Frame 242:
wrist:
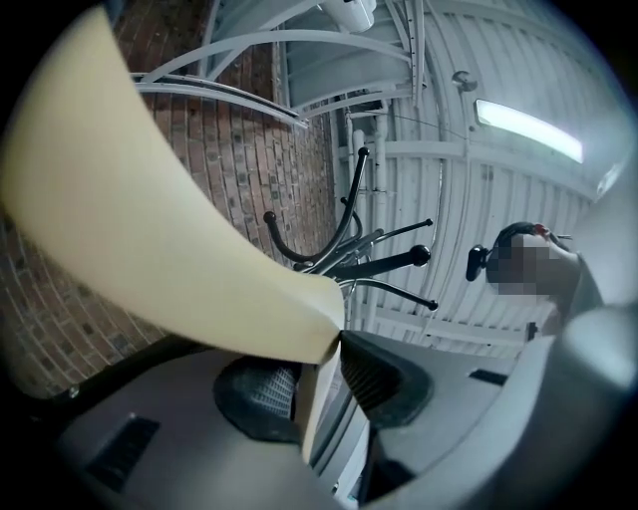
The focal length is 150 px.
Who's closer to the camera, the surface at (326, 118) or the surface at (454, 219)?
surface at (326, 118)
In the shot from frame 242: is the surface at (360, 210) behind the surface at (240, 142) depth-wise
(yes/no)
Yes
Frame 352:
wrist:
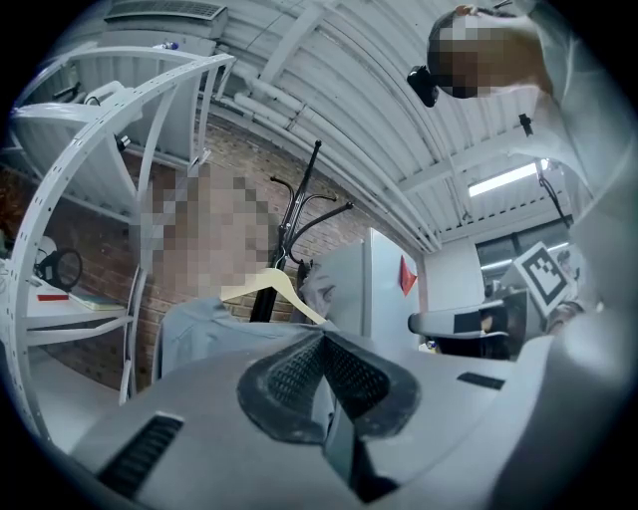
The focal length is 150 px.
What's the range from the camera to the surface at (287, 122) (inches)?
36.8
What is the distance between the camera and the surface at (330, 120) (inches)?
46.7
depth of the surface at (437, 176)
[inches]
53.9
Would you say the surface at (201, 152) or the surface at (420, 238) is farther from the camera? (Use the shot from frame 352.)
surface at (420, 238)
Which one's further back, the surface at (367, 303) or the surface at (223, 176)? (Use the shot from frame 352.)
surface at (223, 176)
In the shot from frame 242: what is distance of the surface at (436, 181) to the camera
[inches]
45.0
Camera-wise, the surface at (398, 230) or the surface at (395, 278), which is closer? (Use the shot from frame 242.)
surface at (398, 230)
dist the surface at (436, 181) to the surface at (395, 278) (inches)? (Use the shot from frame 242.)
45.5
